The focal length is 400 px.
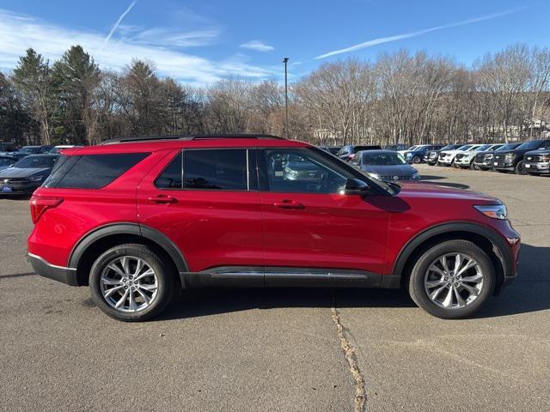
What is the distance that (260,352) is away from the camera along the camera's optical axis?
329cm

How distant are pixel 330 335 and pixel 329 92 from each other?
75631mm

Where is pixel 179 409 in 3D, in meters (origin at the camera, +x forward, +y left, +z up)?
(2.58, 0.62, -1.32)

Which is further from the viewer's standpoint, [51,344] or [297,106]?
[297,106]

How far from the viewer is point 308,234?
12.1 feet

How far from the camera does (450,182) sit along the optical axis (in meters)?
17.9

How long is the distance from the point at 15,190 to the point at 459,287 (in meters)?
14.1

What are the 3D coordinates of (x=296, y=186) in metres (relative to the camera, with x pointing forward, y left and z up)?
(3.81, -0.20, 0.18)

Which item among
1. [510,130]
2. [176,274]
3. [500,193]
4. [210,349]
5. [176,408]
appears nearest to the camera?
[176,408]

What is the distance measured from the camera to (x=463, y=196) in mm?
3926

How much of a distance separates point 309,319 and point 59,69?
67.7 metres

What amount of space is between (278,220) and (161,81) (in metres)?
66.4

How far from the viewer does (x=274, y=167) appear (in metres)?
3.87

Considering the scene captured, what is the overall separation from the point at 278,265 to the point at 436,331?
5.06 ft

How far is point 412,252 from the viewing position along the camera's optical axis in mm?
3805

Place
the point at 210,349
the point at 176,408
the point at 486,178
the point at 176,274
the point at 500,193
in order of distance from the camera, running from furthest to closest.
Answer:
the point at 486,178 → the point at 500,193 → the point at 176,274 → the point at 210,349 → the point at 176,408

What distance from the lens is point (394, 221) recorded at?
3.69 meters

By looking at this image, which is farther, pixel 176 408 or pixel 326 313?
pixel 326 313

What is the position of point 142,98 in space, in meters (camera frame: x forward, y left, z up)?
(60.19, 20.04, 16.28)

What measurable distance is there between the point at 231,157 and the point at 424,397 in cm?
255

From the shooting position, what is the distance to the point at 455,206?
373 cm

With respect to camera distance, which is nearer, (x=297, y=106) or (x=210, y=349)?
(x=210, y=349)

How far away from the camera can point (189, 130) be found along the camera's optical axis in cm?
7369
